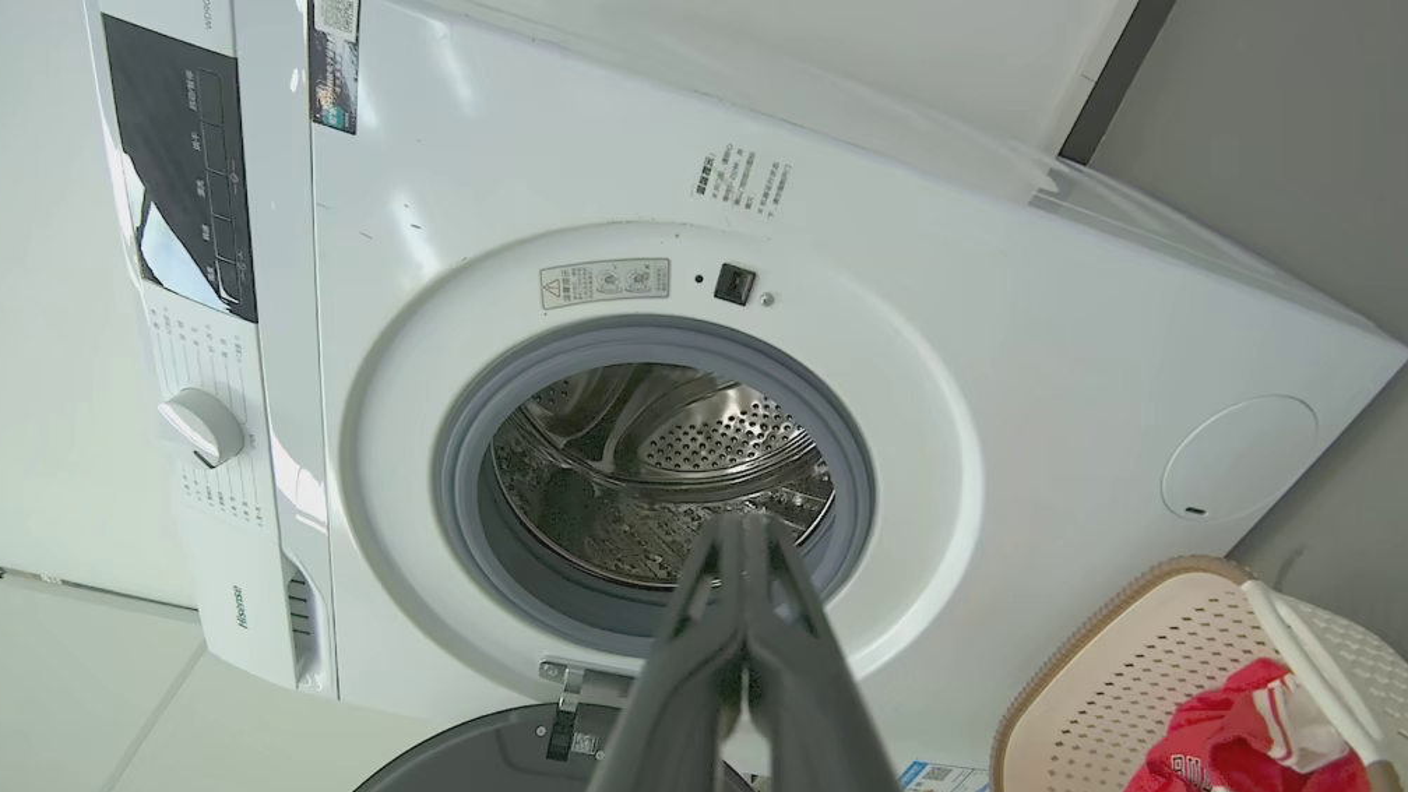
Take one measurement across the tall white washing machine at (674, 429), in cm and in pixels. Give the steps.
True size ≈ 87.2 cm
Edges: (181, 510), (1362, 318)
Size in pixels = √((1362 − 181)² + (510 − 318)²) = 1197 px
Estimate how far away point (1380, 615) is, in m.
0.46
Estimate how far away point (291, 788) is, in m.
1.23
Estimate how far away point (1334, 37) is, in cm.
58.9
